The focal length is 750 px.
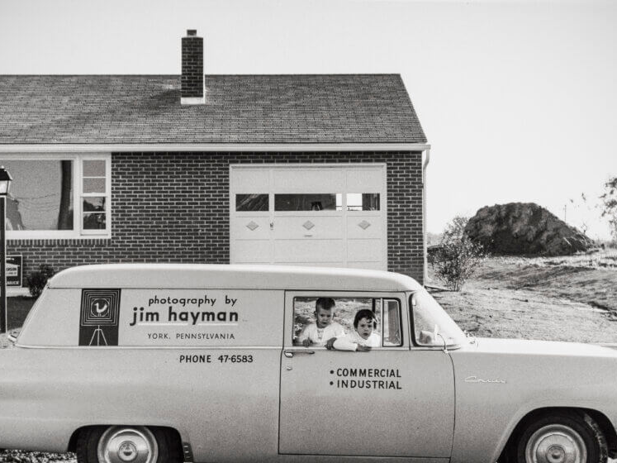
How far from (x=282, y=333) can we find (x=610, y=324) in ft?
31.7

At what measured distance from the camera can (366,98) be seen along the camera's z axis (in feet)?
57.8

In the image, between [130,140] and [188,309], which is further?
[130,140]

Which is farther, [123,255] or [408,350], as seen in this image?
[123,255]

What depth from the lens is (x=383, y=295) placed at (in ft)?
19.0

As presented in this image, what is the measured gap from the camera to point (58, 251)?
15.4m

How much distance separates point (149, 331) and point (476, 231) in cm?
2379

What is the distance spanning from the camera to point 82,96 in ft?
59.0

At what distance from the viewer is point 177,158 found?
15.4 metres

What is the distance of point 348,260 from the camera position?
15.4 meters

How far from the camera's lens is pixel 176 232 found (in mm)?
15399

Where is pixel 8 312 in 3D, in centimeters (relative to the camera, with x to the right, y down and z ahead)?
(-528, 143, 1331)

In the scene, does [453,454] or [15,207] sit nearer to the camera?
[453,454]

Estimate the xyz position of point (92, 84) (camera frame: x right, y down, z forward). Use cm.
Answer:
(-535, -364, 1874)

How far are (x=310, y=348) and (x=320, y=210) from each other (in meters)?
9.94

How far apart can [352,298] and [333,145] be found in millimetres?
9699

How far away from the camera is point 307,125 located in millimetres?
16158

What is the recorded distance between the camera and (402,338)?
572 centimetres

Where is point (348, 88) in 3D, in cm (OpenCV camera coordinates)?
(99, -348, 1836)

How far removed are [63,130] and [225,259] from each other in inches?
175

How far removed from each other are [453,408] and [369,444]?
26.3 inches
